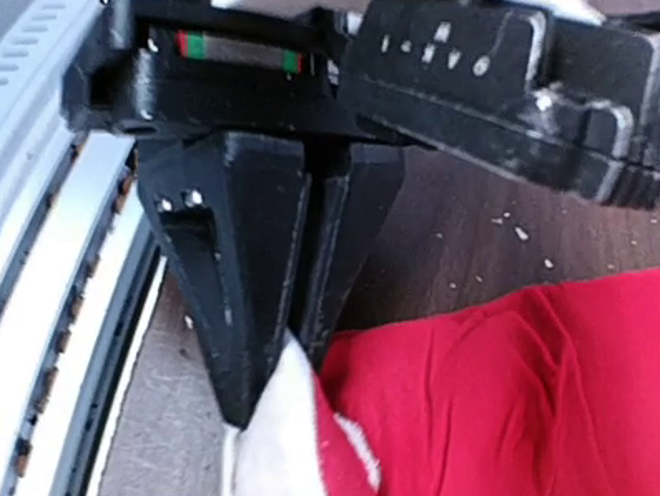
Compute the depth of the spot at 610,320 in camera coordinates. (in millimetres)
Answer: 178 mm
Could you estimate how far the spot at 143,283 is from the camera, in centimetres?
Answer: 19.1 cm
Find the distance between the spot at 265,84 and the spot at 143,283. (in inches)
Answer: 4.0 in
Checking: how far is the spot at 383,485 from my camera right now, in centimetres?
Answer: 14.7 cm
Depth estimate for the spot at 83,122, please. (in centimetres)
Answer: 13.4 cm
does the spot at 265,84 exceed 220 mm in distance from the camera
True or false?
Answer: False
